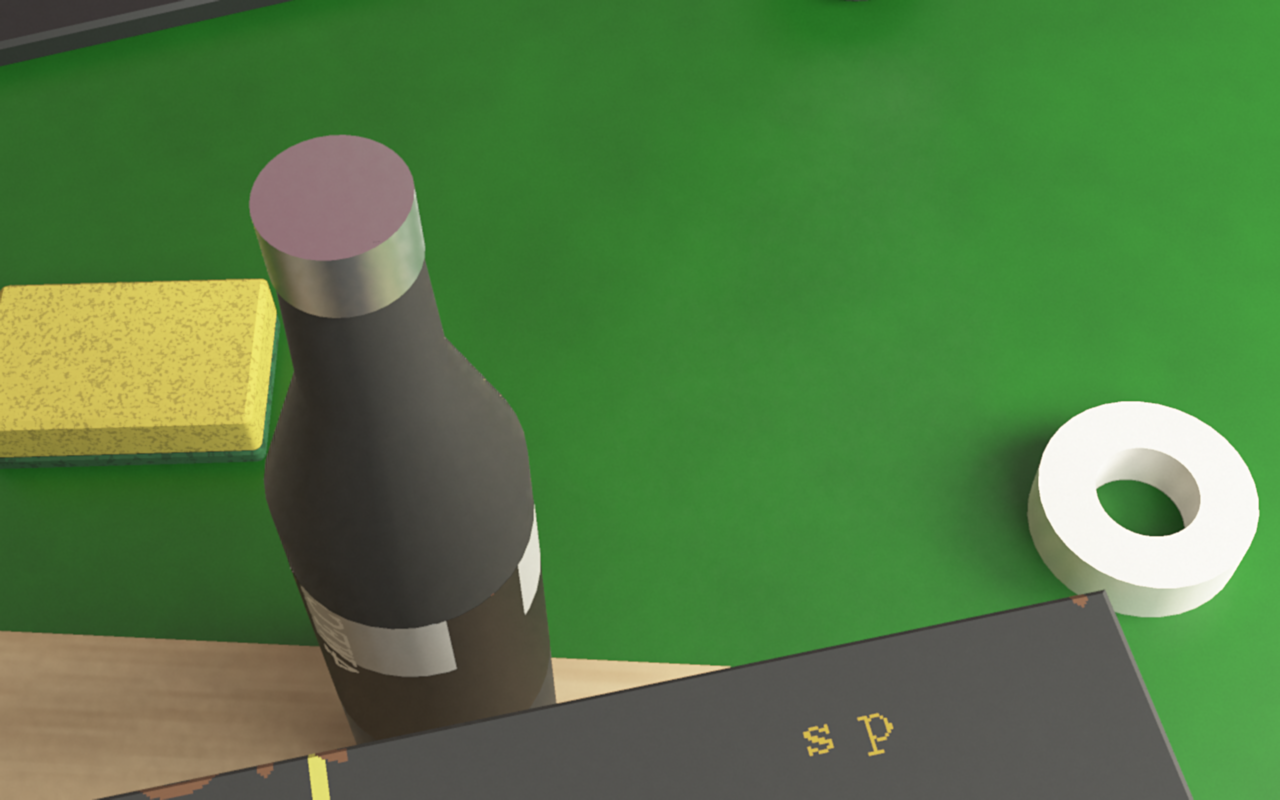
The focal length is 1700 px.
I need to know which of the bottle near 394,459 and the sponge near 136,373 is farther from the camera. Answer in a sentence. My answer is the sponge.
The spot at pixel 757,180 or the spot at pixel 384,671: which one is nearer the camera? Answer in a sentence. The closer one is the spot at pixel 384,671.
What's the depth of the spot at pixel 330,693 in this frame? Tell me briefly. Close to 19.9 inches.
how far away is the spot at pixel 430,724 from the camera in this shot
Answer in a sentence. It's 17.1 inches away.
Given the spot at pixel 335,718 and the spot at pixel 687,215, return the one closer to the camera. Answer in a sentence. The nearer one is the spot at pixel 335,718.
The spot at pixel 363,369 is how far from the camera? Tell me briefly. 13.0 inches.
